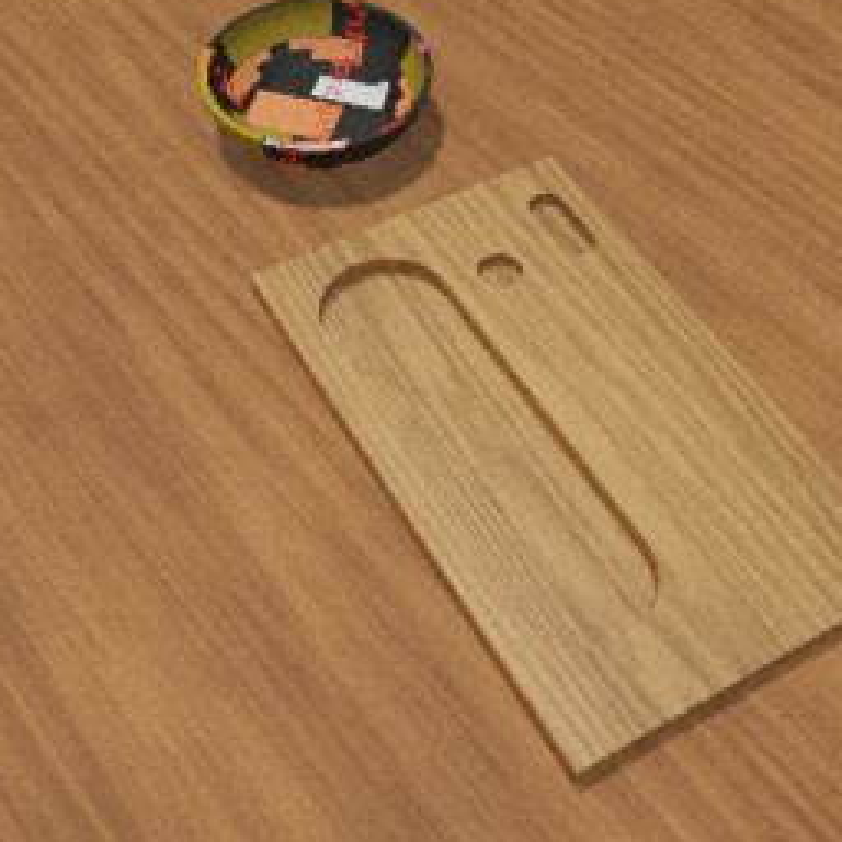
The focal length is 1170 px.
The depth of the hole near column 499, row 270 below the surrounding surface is 0.5 centimetres.
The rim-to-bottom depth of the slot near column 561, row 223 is 0.5 centimetres.
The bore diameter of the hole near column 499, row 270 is 1.5 centimetres.
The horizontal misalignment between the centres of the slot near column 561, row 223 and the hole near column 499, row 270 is 3.0 centimetres.
